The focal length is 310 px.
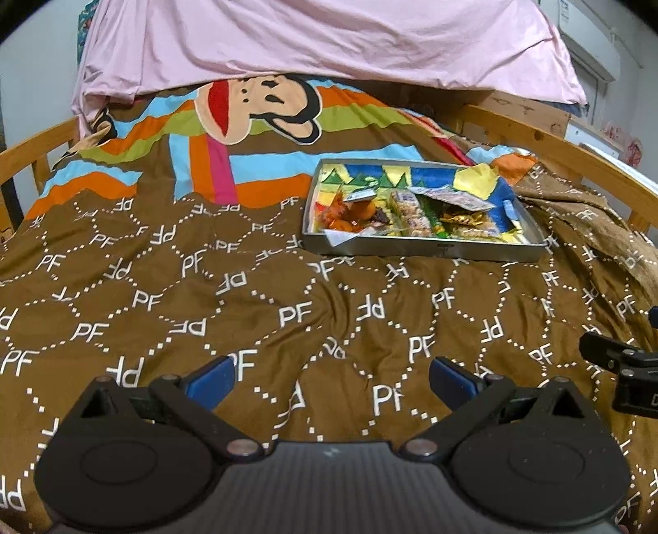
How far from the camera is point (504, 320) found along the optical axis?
0.311 meters

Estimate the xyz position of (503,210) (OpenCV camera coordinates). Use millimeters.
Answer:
(300, -133, 468)

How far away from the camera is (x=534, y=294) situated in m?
0.335

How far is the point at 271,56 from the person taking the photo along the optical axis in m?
0.620

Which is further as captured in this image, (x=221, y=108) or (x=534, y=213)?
(x=221, y=108)

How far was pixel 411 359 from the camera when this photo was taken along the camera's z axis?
0.888ft

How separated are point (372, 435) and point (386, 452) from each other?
0.170 meters

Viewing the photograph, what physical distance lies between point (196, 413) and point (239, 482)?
3.0 cm

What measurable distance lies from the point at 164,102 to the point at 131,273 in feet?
1.838

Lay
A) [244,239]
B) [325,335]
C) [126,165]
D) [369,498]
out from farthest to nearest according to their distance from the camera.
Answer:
[126,165], [244,239], [325,335], [369,498]

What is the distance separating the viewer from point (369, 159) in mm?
551

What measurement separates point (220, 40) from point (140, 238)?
2.197 ft

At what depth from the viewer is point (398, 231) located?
1.301ft

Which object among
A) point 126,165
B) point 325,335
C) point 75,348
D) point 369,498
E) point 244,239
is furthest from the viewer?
point 126,165

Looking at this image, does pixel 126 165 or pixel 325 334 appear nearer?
pixel 325 334

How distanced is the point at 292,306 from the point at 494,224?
1.082ft

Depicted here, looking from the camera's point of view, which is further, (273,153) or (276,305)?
(273,153)

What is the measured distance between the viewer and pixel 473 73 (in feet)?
2.060

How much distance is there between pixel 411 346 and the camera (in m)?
0.280

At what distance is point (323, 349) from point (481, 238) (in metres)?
0.291

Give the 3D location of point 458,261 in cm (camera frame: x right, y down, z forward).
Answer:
(16.3, -3.2, 37.3)

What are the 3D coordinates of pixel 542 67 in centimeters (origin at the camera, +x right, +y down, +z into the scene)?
(62.2, -65.2, 56.6)

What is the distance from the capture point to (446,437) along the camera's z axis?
6.3 centimetres
